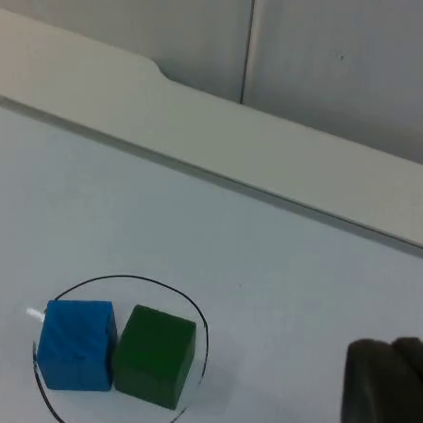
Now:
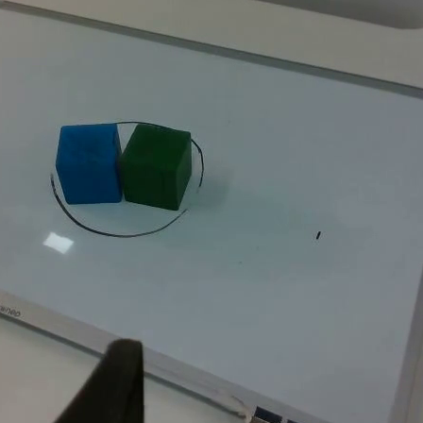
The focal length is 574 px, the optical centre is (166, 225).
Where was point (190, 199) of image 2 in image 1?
[190, 395]
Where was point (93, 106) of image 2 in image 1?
[88, 248]
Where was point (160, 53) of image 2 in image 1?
[168, 182]
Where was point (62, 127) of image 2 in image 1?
[50, 302]
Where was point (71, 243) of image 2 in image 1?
out of view
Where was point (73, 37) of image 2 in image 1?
[73, 153]
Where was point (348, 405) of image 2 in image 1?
out of view
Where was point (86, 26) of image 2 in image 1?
[89, 140]
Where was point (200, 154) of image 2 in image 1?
[205, 328]
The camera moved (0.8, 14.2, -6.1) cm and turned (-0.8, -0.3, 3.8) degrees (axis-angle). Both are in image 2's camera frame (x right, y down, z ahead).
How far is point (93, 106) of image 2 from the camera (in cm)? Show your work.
Match in image 1: (88, 248)
Lens distortion: small
Corrected for the turn = (88, 248) rotated by (0.8, 0.3, -3.8) degrees = (93, 245)
Disparity in y = 245 − 106 = 139 px
Pixels from centre = 245 − 225 = 20 px
Depth = (focal length × move down − pixels from centre × move ahead) / disparity = (574 × 14.2 − 20 × (-6.1)) / 139 = (8150.8 − (-122)) / 139 = 8272.8 / 139 = 59.5 cm
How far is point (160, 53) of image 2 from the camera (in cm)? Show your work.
Match in image 1: (168, 182)
Lens distortion: small
Corrected for the turn = (168, 182) rotated by (0.8, 0.3, -3.8) degrees = (168, 174)
Disparity in y = 174 − 53 = 121 px
Pixels from centre = 174 − 225 = -51 px
Depth = (focal length × move down − pixels from centre × move ahead) / disparity = (574 × 14.2 − (-51) × (-6.1)) / 121 = (8150.8 − 311.1) / 121 = 7839.7 / 121 = 64.8 cm
